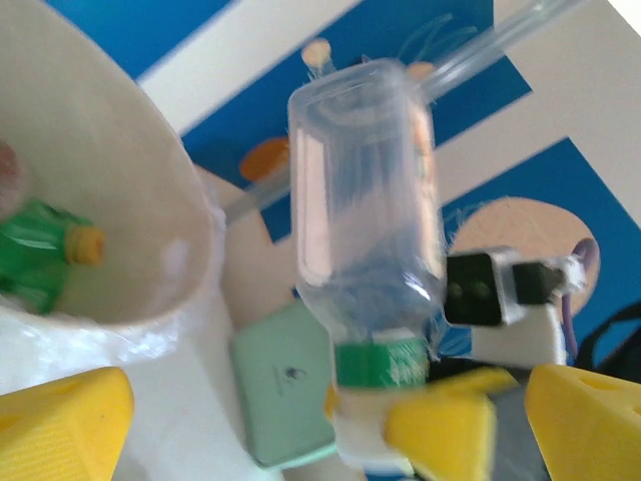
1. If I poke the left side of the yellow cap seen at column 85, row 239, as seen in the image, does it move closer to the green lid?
yes
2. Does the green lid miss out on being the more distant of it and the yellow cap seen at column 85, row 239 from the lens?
yes
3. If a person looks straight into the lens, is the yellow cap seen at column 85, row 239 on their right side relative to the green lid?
yes
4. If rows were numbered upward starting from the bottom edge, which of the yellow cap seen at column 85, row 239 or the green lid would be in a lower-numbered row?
the green lid
